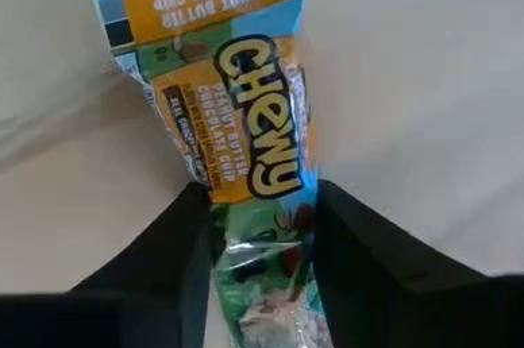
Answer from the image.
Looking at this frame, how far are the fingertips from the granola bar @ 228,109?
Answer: 3.4 cm
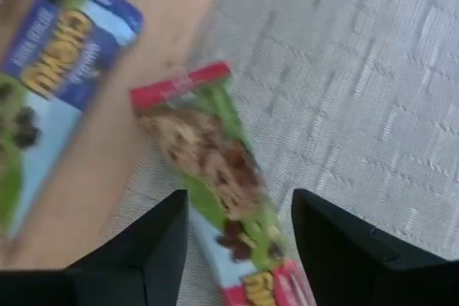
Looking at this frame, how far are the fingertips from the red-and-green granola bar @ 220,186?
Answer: 1.2 cm
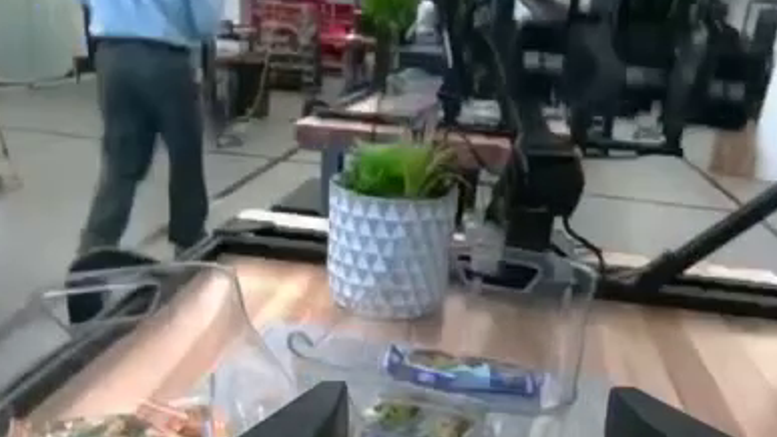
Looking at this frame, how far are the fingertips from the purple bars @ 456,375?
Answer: 44.8 cm
